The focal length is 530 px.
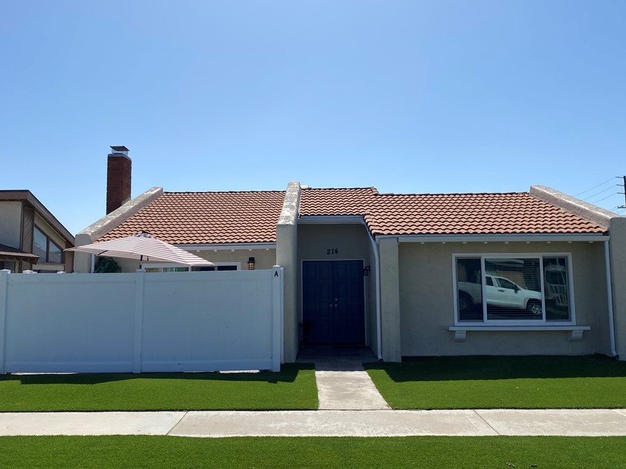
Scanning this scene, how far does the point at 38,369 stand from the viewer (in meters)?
10.2

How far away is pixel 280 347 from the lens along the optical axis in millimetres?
10406

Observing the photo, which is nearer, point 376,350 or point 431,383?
point 431,383

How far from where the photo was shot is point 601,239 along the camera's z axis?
11.6 m

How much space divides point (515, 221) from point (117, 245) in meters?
8.90

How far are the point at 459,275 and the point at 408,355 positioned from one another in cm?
214

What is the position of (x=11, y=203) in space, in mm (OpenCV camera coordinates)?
(-10813, -1110, 18859)

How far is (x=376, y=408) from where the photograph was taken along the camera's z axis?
24.7ft

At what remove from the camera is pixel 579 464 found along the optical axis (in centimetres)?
517

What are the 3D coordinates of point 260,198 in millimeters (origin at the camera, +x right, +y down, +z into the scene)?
(-1684, -1156, 16874)

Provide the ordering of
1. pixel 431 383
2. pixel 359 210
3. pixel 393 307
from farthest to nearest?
pixel 359 210
pixel 393 307
pixel 431 383

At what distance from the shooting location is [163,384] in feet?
29.2

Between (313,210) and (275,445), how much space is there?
858 cm

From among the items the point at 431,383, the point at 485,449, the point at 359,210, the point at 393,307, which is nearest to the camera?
the point at 485,449

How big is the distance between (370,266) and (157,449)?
830 cm

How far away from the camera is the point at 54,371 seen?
10.2 meters

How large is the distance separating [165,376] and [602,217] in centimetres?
994

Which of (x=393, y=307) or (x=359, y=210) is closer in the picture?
(x=393, y=307)

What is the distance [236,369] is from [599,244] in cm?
846

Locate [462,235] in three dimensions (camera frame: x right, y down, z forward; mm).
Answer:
(3265, 14, 11596)

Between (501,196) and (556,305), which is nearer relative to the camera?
(556,305)

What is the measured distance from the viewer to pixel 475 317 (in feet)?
39.4

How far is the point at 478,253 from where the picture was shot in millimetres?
12109
